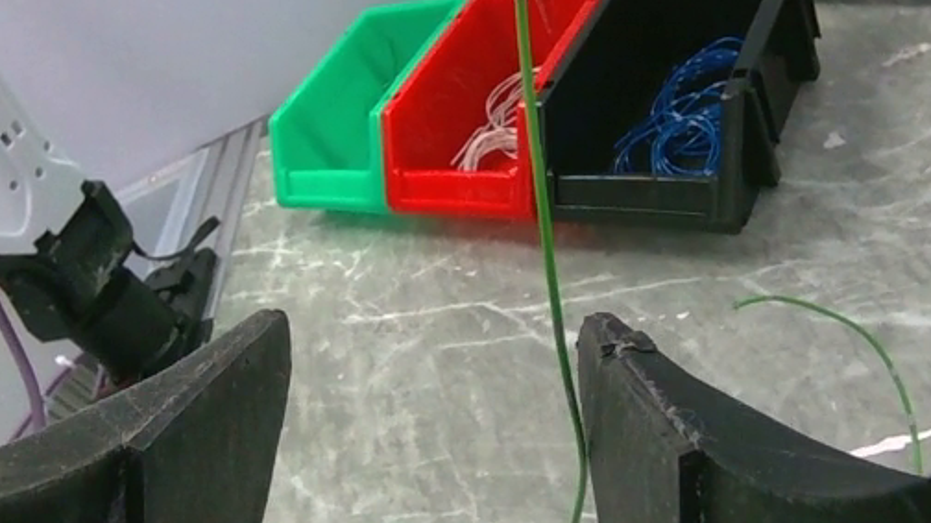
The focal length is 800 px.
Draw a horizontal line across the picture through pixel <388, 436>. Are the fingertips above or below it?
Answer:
Above
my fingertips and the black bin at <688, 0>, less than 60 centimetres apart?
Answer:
Yes
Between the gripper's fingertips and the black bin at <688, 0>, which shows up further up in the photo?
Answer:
The black bin at <688, 0>
